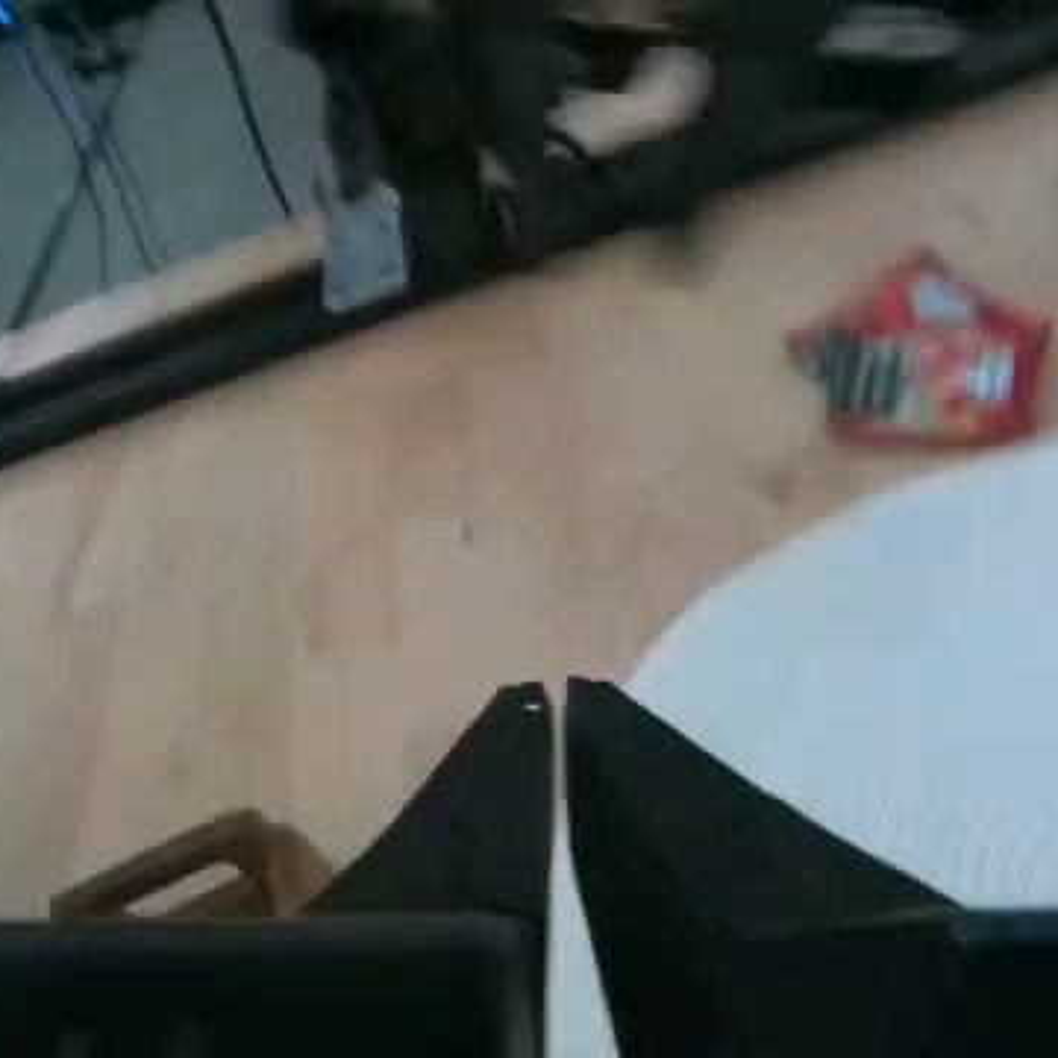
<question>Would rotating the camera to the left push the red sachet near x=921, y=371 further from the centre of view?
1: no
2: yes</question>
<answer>2: yes</answer>
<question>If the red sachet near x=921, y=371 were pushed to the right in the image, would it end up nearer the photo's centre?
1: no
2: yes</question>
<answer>1: no</answer>
